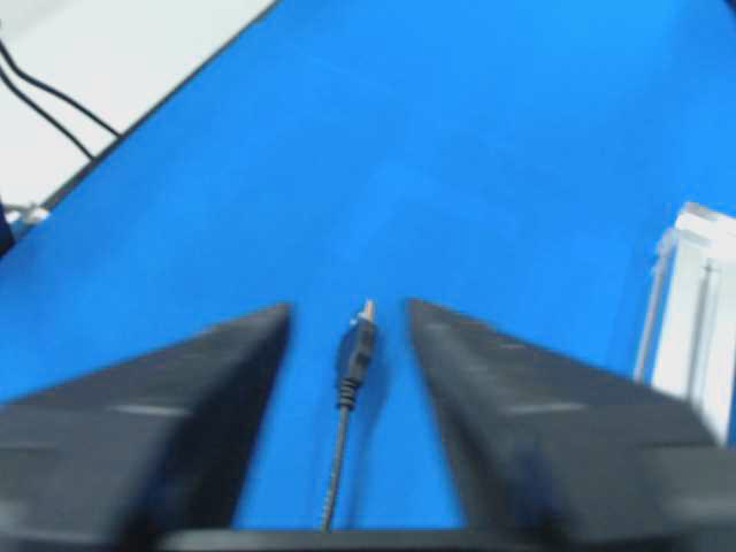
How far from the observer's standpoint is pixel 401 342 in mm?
295

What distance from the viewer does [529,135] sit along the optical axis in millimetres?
391

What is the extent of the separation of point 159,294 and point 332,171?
106mm

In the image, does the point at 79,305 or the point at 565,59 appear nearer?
the point at 79,305

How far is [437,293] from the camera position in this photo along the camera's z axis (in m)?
0.313

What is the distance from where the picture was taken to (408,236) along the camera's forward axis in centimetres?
33.2

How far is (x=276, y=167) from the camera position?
0.349 meters

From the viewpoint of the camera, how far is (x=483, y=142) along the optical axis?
382mm

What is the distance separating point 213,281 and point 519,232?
0.464 ft

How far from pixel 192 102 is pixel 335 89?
74 millimetres

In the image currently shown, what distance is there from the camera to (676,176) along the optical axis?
388mm

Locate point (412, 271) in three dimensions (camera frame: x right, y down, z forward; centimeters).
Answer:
(2.1, -0.6, 31.9)

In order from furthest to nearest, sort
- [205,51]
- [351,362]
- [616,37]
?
1. [616,37]
2. [205,51]
3. [351,362]

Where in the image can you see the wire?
(345, 415)

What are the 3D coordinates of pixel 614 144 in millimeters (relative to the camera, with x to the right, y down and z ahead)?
(134, -76, 398)

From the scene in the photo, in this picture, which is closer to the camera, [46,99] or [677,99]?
[46,99]

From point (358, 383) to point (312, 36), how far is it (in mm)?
240

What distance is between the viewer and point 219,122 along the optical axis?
36.3 centimetres
